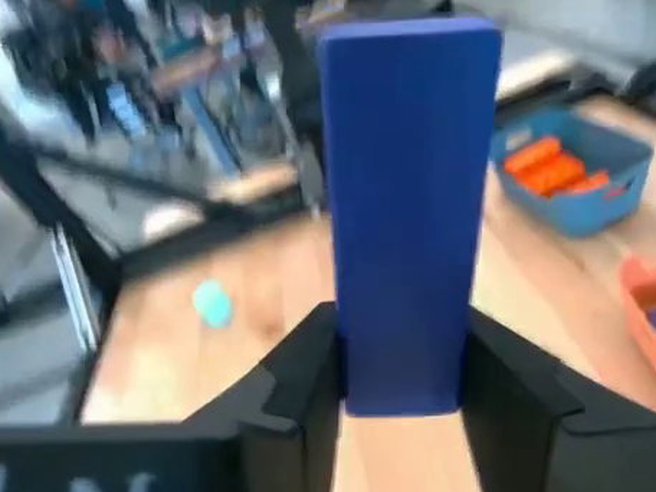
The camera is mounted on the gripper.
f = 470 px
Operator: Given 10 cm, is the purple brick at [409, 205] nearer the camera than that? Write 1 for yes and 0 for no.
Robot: 1
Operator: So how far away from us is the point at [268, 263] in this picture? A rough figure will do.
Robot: Close to 59 cm.
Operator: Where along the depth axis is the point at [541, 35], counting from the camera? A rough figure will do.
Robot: The depth is 301 cm.
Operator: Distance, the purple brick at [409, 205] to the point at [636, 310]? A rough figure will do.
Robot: Close to 29 cm.
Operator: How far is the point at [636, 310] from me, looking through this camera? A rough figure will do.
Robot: 29 cm, roughly.
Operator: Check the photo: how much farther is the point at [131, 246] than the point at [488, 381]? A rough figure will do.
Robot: Roughly 63 cm farther from the camera.
